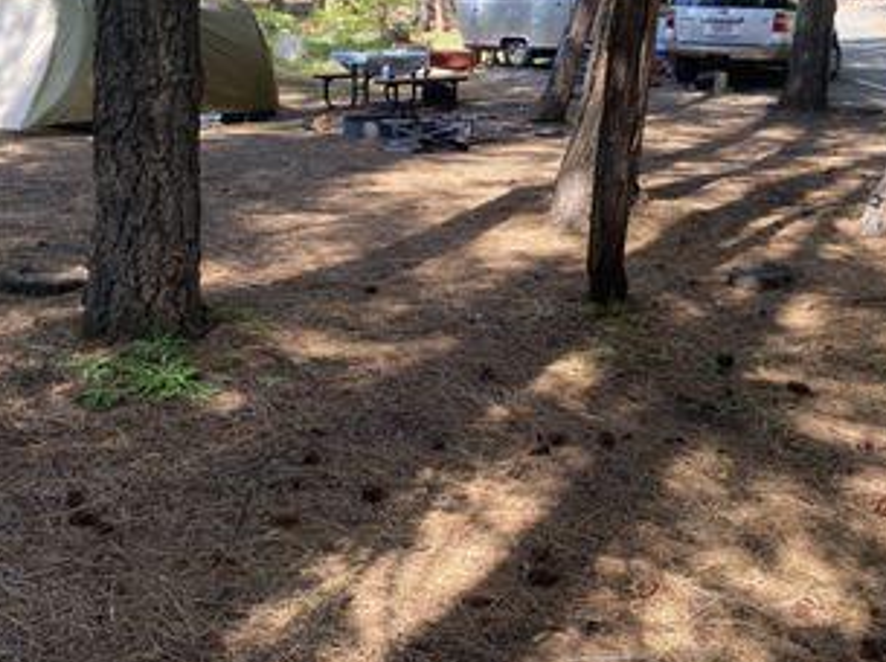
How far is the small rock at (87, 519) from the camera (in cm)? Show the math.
Edge pixels: (66, 513), (115, 529)
Real size ≈ 17.0 cm
Apparent size = √((115 − 66)² + (529 − 513)²) = 52 px
Focal length ≈ 1120 px
Distance = focal length × real size / apparent size = 1120 × 17.0 / 52 = 366.2 cm
